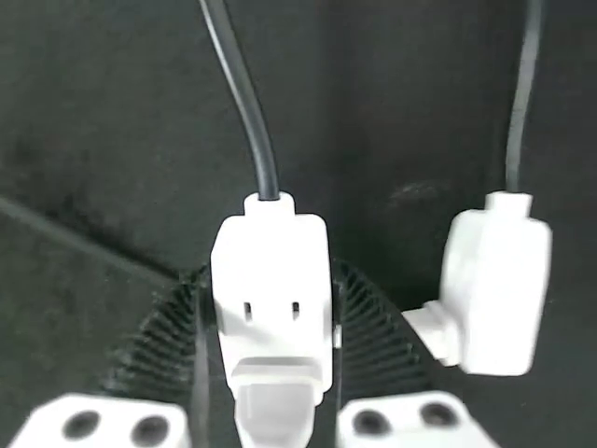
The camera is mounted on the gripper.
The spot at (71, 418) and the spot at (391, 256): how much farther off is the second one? The difference in camera distance, the spot at (391, 256) minus the spot at (71, 418), is 78 millimetres.
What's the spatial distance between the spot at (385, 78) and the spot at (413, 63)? Taking depth into account, the spot at (385, 78) and the spot at (413, 63) are 10 millimetres apart.
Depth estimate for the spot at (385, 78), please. Seen from the camera, the spot at (385, 78) lies at a depth of 135 millimetres.
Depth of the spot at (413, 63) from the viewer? The distance from the camera to the spot at (413, 63) comes out to 134 millimetres.
